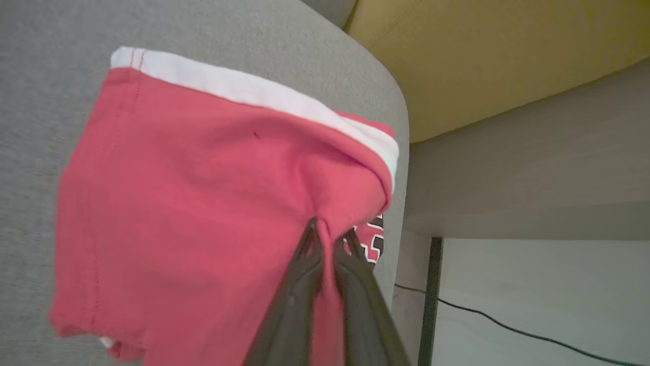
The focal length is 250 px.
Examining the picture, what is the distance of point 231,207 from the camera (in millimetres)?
153

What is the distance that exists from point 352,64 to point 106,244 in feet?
1.04

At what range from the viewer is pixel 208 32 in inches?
8.51

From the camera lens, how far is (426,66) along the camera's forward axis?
14.60 inches

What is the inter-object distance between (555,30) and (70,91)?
477 millimetres

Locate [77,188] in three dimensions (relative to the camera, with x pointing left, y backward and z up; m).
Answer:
(0.143, -0.139, 0.008)

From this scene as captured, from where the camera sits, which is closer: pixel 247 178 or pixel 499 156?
pixel 247 178

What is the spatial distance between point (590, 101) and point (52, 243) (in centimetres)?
63.9

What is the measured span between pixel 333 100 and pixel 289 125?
149mm

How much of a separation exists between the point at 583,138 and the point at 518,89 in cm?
12.8

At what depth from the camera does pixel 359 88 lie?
1.046 ft

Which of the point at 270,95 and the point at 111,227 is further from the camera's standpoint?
the point at 270,95

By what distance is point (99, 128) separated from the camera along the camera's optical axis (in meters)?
0.15

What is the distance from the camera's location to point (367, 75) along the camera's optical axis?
0.34m

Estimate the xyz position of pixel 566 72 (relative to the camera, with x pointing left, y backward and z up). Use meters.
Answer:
(-0.336, -0.331, 0.182)

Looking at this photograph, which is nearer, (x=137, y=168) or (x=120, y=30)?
(x=137, y=168)

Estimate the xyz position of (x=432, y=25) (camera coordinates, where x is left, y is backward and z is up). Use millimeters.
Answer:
(-140, -321, 233)

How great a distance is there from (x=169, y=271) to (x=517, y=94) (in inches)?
20.04

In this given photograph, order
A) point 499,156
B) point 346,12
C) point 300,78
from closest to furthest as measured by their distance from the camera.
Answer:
1. point 300,78
2. point 346,12
3. point 499,156

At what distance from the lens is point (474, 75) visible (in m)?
0.37

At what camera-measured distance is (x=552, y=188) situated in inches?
15.77

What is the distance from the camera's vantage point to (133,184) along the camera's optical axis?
0.466 feet

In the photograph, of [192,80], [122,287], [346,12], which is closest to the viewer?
[122,287]
